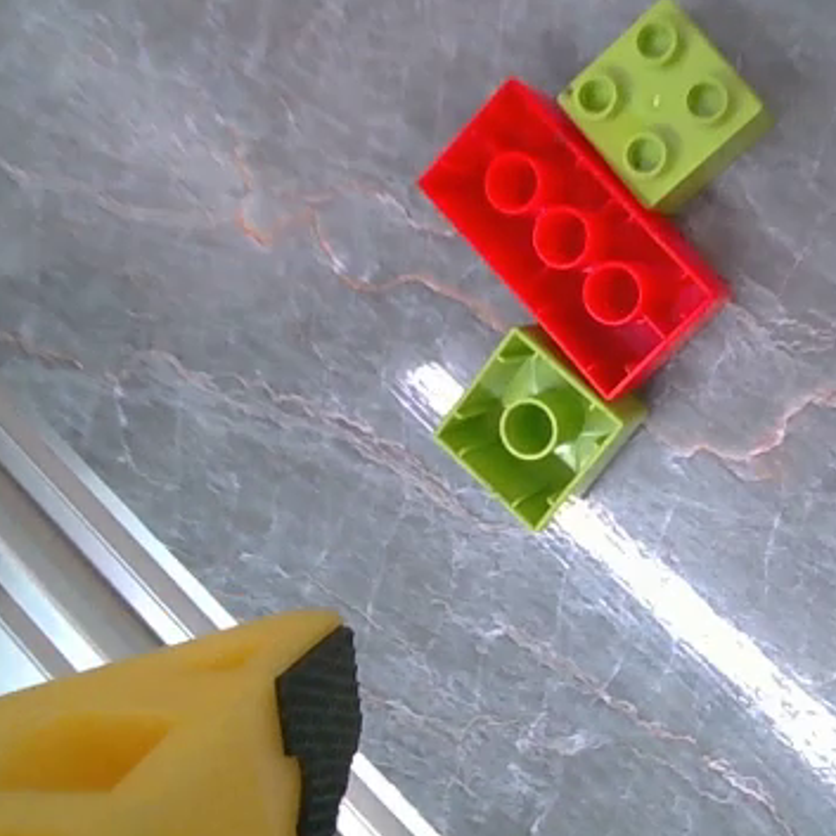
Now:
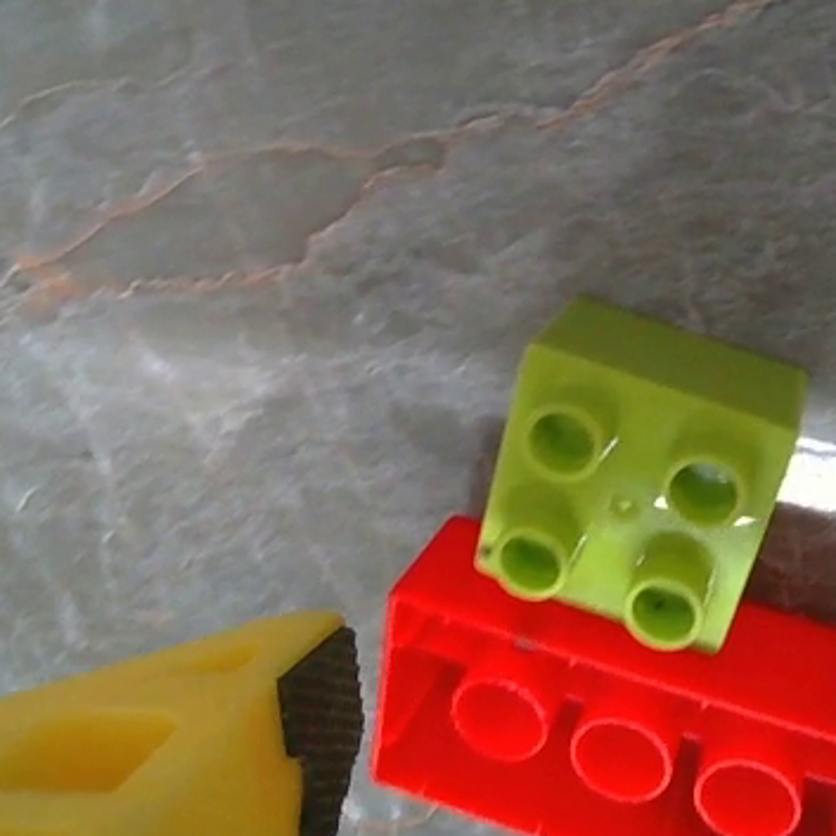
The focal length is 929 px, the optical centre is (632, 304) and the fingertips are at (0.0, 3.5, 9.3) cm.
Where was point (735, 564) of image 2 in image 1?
[690, 158]
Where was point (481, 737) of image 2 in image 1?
[495, 192]
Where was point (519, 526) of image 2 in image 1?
[601, 75]
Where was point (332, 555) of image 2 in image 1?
[448, 95]
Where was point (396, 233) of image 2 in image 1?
out of view
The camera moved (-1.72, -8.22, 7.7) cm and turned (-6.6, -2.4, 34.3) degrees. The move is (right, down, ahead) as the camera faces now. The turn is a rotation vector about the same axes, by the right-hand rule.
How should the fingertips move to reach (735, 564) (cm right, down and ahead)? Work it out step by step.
Match in image 1: (690, 158)
Lens distortion: small
Without the rotation = (690, 158) rotated by (6.6, 2.4, -34.3) degrees = (602, 33)
Disparity in y = 33 - 564 = -531 px
Pixels from centre = 33 - 304 = -271 px
Depth = (focal length * move down - pixels from centre * move ahead) / disparity = (929 * (-8.22) - (-271) * 7.7) / (-531) = (-7636.38 - (-2086.7)) / (-531) = -5549.68 / (-531) = 10.5 cm
Right of the camera = (x - centre x) * depth / focal length = (735 - 632) * 10.5 / 929 = 1.2 cm
Down from the camera = (y - centre y) * depth / focal length = (564 - 304) * 10.5 / 929 = 2.9 cm
From the fingertips = (right, down, depth) - fingertips = (1.2, 2.9, 10.5) - (0.0, 3.5, 9.3) = (1.2, -0.6, 1.2) cm
Between the fingers? maybe
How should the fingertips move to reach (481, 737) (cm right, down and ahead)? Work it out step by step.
Match in image 1: (495, 192)
Lens distortion: small
Without the rotation = (495, 192) rotated by (6.6, 2.4, -34.3) degrees = (460, 176)
Disparity in y = 176 - 737 = -561 px
Pixels from centre = 176 - 304 = -128 px
Depth = (focal length * move down - pixels from centre * move ahead) / disparity = (929 * (-8.22) - (-128) * 7.7) / (-561) = (-7636.38 - (-985.6)) / (-561) = -6650.78 / (-561) = 11.9 cm
Right of the camera = (x - centre x) * depth / focal length = (481 - 632) * 11.9 / 929 = -1.9 cm
Down from the camera = (y - centre y) * depth / focal length = (737 - 304) * 11.9 / 929 = 5.5 cm
From the fingertips = (right, down, depth) - fingertips = (-1.9, 5.5, 11.9) - (0.0, 3.5, 9.3) = (-1.9, 2.0, 2.6) cm
Between the fingers? no
